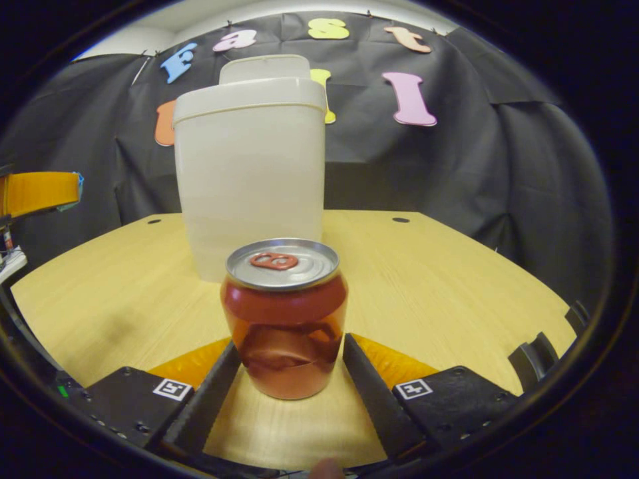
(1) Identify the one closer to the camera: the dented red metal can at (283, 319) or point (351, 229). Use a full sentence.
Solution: From the camera's viewpoint, the closer of the dented red metal can at (283, 319) and point (351, 229) is the dented red metal can at (283, 319).
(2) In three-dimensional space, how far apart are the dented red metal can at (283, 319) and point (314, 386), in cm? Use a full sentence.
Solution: The segment joining the dented red metal can at (283, 319) and point (314, 386) has a length of 7.5 centimetres.
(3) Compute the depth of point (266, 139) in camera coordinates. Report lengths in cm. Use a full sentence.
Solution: Point (266, 139) sits 21.6 centimetres from the camera.
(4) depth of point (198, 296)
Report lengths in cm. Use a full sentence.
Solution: In camera coordinates, point (198, 296) has a depth of 23.5 centimetres.
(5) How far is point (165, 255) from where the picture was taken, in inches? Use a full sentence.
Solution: Point (165, 255) sits 13.9 inches from the camera.
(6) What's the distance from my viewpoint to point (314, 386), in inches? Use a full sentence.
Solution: In this image, the depth of point (314, 386) is roughly 4.2 inches.
